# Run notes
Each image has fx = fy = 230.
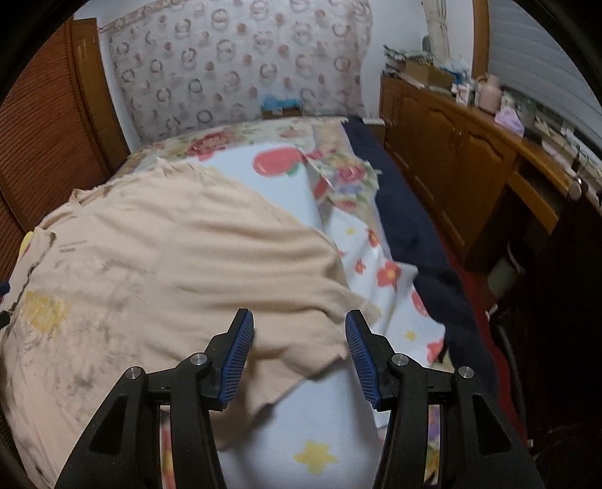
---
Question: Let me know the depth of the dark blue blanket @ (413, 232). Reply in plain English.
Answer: Approximately 538 millimeters.

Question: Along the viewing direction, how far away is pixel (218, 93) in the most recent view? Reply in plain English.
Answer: I'd estimate 1447 millimeters.

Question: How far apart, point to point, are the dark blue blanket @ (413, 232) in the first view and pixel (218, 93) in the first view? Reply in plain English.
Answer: About 1793 millimeters.

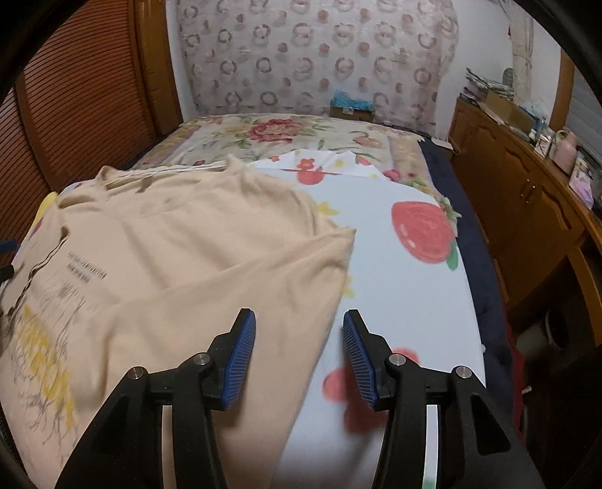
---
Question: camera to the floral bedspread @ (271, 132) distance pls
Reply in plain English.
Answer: Close to 893 millimeters.

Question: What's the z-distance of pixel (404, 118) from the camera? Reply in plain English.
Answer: It's about 1410 millimeters away.

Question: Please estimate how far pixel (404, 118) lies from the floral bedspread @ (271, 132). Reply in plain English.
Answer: Roughly 1146 millimeters in a straight line.

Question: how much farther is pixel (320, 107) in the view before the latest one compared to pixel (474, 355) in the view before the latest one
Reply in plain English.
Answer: About 1270 millimeters.

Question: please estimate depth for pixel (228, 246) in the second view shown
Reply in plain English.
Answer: The camera is 141 millimeters from pixel (228, 246) in the second view shown.

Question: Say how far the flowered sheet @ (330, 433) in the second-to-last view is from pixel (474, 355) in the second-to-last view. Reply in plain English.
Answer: Close to 393 millimeters.

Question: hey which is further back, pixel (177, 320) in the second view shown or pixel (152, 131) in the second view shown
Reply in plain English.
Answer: My answer is pixel (152, 131) in the second view shown.

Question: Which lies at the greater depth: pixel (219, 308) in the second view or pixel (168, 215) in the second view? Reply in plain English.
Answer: Pixel (168, 215) in the second view lies farther out.

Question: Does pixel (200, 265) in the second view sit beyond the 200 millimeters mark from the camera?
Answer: no

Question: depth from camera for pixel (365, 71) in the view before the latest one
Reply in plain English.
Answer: Depth: 1359 millimeters.

